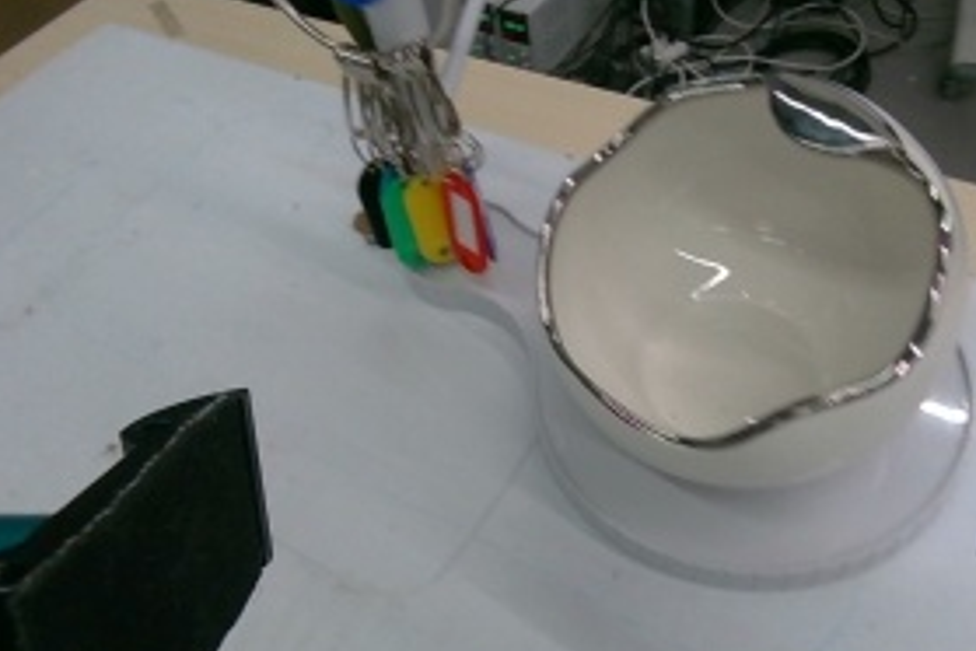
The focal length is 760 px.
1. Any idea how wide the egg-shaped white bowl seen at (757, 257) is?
12.7 cm.
